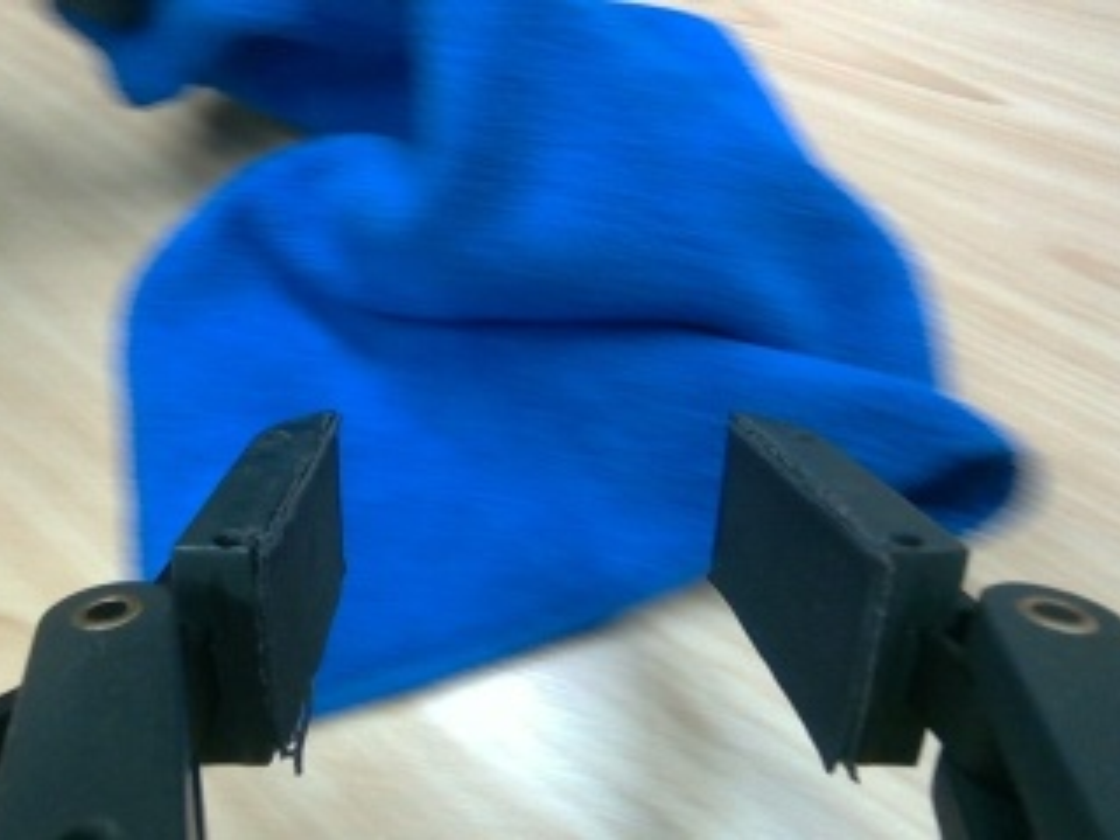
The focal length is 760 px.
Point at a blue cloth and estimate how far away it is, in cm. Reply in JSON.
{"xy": [547, 264], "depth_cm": 15.2}
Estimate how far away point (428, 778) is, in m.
0.125
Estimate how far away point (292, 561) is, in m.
0.076
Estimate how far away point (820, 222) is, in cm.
14.9
